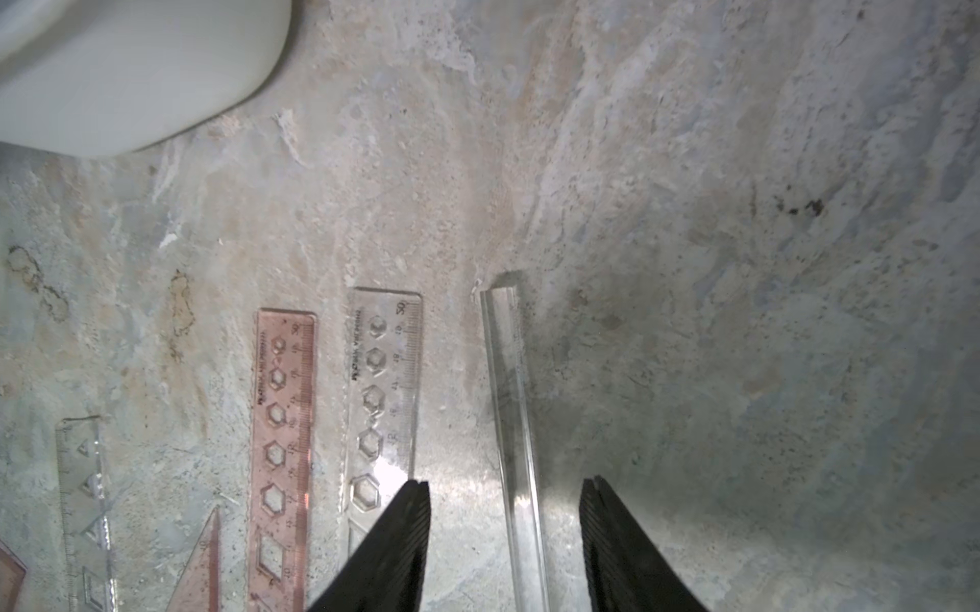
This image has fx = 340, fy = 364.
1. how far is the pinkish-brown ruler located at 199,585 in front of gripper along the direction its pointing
Approx. 1.0 inches.
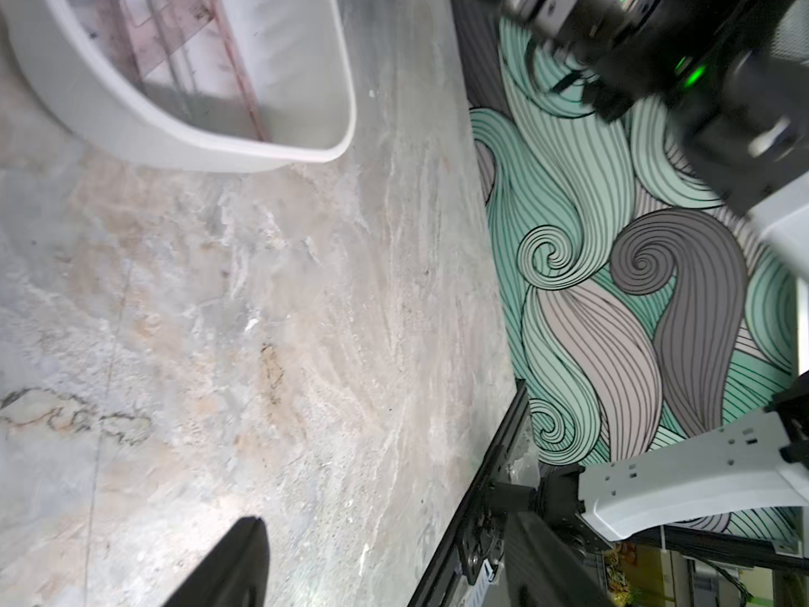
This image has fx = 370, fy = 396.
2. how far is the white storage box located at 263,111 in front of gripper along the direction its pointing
Approx. 9.2 inches.
